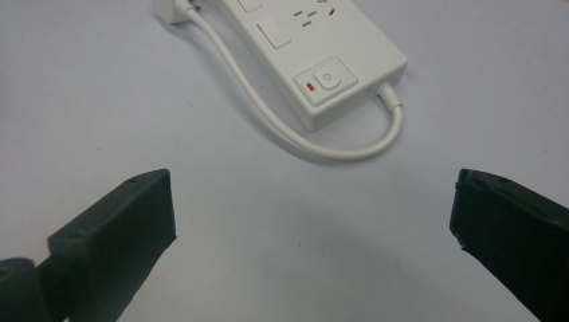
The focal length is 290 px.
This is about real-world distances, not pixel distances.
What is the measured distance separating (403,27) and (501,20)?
0.084 metres

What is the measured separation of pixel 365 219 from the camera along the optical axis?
19.0 cm

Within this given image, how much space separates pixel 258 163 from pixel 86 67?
0.593ft

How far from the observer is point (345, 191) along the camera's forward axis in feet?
0.650

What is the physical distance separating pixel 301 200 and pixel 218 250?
6.3cm

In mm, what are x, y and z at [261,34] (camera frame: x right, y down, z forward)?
(-18, -97, 223)

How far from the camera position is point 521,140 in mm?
206

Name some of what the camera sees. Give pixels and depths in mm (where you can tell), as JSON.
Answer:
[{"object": "looped cord", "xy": [337, 153]}, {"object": "strip", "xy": [316, 46], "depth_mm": 215}]

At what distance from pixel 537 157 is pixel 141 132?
0.287 m

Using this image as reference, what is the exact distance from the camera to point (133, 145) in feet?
0.721

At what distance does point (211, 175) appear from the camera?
0.680ft

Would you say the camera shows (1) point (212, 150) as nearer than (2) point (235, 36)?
Yes

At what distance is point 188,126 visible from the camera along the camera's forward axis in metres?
0.224

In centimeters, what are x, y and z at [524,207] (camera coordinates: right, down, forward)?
(5.6, 1.1, 6.8)

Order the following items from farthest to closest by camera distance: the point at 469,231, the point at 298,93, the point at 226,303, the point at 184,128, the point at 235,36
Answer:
the point at 235,36, the point at 184,128, the point at 298,93, the point at 226,303, the point at 469,231

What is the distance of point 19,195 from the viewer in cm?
20.8

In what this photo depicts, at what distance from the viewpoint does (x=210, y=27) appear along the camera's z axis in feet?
0.728

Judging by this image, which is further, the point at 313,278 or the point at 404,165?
the point at 404,165
